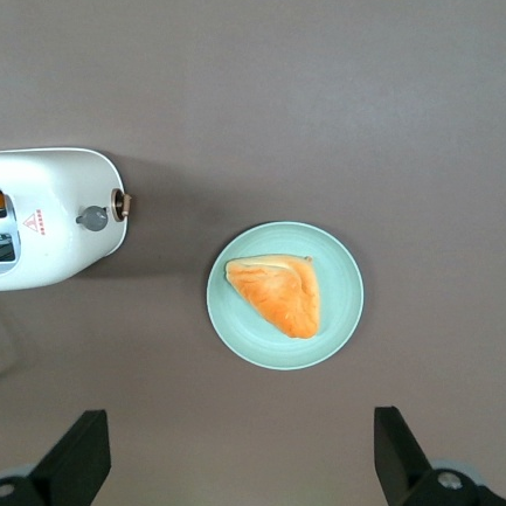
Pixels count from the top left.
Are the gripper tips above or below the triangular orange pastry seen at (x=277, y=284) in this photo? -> below
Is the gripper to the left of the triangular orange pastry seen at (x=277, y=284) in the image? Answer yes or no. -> yes
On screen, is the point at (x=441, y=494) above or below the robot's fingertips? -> below
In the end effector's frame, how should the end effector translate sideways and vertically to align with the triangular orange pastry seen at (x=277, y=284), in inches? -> right by 0.5 inches; down by 1.5 inches
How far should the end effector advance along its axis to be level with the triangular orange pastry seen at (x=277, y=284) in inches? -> approximately 15.4 inches
